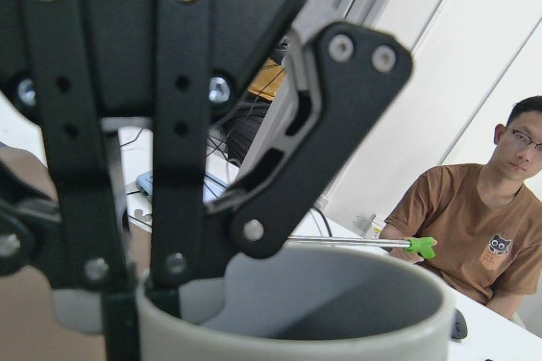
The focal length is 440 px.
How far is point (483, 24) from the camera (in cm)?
205.9
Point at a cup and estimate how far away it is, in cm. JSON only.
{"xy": [346, 346], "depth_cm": 8.8}
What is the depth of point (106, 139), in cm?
9.4
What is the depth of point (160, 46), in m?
0.09
